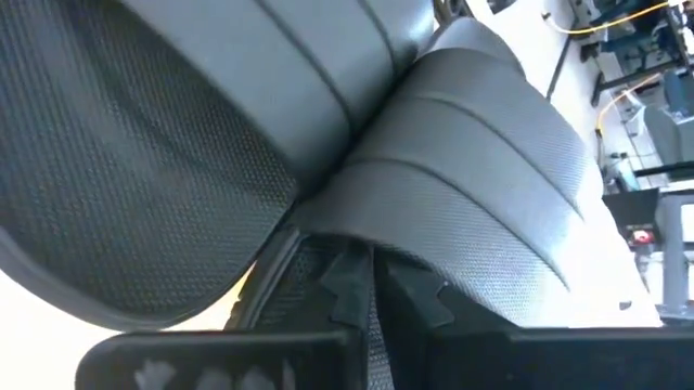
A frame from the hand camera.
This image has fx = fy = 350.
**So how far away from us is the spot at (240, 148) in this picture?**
0.4 feet

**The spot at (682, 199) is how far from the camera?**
9.4 feet

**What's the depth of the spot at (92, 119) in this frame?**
0.3 feet

